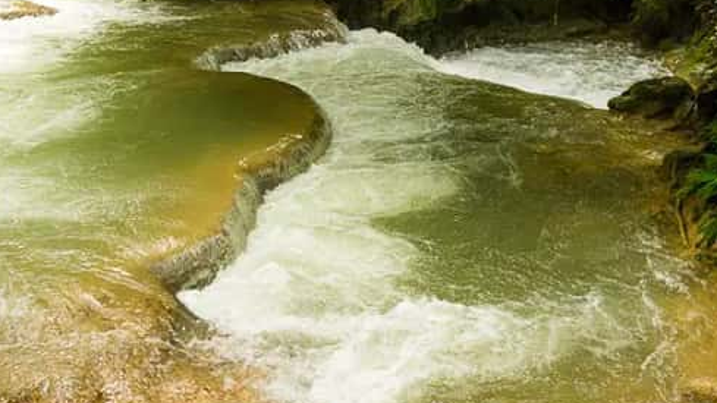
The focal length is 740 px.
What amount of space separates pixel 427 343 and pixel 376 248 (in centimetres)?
104

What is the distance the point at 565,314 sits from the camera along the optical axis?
4045 mm

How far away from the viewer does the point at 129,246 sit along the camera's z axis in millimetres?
4169

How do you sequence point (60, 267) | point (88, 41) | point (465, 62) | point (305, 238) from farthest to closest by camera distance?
1. point (465, 62)
2. point (88, 41)
3. point (305, 238)
4. point (60, 267)

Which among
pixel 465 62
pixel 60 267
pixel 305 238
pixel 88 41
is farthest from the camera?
pixel 465 62

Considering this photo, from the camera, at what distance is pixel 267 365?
3551 mm

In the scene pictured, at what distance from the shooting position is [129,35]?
848 cm

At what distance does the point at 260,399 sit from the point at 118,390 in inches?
24.2

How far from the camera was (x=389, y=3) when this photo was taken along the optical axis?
32.7 feet

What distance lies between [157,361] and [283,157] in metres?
2.36

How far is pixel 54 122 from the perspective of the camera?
596 centimetres

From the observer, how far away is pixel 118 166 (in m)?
5.15

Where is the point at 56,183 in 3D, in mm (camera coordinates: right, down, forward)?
(-1995, -118, 4918)

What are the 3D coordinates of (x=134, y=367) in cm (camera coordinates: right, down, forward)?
(-101, 75, 337)

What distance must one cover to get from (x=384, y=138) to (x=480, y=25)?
16.0 feet

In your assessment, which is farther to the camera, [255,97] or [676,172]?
[255,97]

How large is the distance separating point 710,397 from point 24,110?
18.1 feet

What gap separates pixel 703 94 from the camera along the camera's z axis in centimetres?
611

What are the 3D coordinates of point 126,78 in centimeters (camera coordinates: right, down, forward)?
(-218, -116, 695)

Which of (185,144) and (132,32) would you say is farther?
(132,32)

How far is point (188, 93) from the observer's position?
655 centimetres

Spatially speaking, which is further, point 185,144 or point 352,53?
point 352,53

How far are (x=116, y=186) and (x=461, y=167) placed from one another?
262cm
